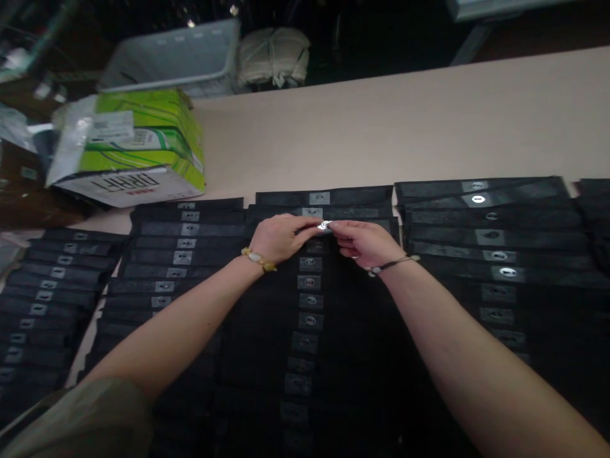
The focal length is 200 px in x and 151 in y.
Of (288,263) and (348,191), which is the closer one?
(288,263)

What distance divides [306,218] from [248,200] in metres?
0.187

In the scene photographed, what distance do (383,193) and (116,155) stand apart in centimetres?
49.0

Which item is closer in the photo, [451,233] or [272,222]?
[272,222]

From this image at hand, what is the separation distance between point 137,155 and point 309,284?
16.75 inches

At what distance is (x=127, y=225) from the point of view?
0.413m

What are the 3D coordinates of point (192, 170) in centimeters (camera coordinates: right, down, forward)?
(-23.2, -16.0, 38.7)

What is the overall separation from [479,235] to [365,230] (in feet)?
0.713

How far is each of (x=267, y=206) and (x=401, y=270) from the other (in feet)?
0.907

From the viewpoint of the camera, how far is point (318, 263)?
36.3 cm

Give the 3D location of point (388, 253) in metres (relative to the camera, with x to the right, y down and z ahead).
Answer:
(0.104, 0.042, 0.274)

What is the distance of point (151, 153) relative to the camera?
1.054 feet

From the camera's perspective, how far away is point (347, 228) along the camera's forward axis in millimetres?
308

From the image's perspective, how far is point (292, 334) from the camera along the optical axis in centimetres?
32.4

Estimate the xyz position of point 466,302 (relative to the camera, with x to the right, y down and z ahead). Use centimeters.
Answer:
(24.1, 14.9, 34.2)

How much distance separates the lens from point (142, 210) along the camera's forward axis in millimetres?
425

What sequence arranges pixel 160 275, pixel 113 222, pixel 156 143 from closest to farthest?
pixel 156 143 → pixel 160 275 → pixel 113 222

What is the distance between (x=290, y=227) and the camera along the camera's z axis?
0.914 feet

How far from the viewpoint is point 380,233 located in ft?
0.971

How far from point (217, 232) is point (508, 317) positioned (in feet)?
1.649

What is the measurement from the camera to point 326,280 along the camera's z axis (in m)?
0.348

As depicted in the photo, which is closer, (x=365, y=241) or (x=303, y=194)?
(x=365, y=241)

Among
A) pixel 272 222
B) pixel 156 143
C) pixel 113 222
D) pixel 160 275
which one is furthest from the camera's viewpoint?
pixel 113 222
